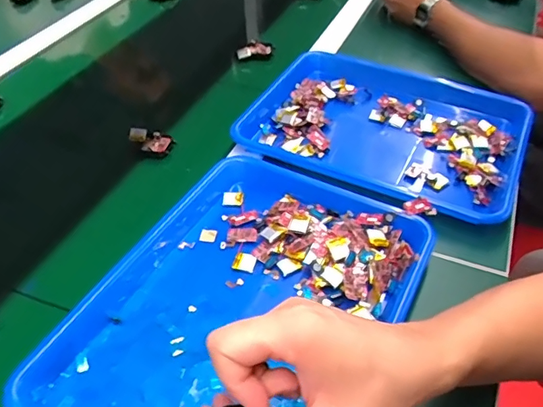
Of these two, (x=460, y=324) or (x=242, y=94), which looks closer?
(x=460, y=324)

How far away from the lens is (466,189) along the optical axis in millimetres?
526

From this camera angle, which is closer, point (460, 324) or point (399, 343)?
point (399, 343)

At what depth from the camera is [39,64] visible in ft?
4.15

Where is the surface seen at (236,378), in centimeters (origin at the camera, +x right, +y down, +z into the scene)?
(-1.7, 8.6, 23.0)

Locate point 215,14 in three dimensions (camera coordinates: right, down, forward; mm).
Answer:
(-170, -579, 1513)

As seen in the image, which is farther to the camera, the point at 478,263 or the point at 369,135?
the point at 369,135

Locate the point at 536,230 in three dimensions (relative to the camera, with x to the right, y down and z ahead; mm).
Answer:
(544, 56, 938)

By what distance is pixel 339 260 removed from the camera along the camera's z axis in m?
0.45

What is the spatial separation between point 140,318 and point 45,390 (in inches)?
3.49

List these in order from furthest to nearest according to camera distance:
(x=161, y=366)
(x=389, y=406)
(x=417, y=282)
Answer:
(x=417, y=282) > (x=161, y=366) > (x=389, y=406)

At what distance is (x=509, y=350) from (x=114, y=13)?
4.324 feet

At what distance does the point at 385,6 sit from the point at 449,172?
40.6cm

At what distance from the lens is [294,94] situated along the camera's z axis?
66.7 centimetres

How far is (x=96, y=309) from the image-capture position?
1.382ft

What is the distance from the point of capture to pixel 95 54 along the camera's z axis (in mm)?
1354

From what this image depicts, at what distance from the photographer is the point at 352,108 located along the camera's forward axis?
0.64 m

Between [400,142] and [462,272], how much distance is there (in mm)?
198

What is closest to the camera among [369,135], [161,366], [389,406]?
[389,406]

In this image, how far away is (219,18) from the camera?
1519mm

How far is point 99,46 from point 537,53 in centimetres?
111.8

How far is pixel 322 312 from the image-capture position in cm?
24.2

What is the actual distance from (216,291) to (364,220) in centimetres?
16.6
